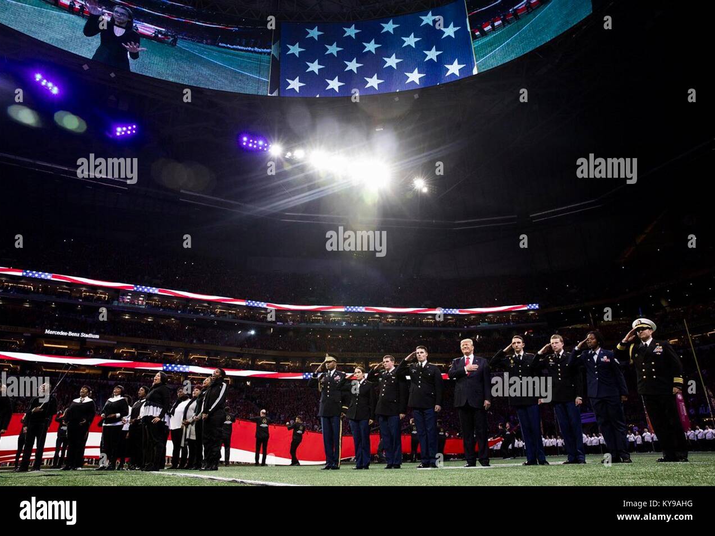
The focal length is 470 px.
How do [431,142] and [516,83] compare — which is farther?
[431,142]

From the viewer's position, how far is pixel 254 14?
23.6 m

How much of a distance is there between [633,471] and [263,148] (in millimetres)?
25420

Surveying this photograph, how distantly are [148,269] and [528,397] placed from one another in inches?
1207

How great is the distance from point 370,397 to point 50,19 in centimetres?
2070

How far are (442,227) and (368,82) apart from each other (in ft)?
49.4

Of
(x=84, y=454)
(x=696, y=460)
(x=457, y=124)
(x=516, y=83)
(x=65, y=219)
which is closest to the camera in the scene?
(x=696, y=460)

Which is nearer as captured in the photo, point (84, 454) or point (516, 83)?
point (84, 454)

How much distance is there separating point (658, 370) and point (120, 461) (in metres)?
9.88

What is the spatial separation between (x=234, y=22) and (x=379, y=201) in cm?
1440

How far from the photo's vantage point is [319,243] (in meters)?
37.9

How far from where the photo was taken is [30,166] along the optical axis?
1001 inches

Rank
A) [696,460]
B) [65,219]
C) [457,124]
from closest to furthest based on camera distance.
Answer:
[696,460] < [457,124] < [65,219]

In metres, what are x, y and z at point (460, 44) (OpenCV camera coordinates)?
(4.70, -10.23, 21.53)

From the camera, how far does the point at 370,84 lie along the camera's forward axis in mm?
22175

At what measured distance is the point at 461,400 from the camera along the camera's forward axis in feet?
24.5

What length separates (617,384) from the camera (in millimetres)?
7031

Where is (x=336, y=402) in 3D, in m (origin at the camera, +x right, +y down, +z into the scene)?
(-0.41, 2.57, 9.00)

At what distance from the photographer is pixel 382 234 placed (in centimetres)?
3644

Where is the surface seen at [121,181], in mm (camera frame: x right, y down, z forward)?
(-14185, -5204, 28209)

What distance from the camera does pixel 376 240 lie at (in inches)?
1443

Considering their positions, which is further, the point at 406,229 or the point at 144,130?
the point at 406,229

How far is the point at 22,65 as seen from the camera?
828 inches
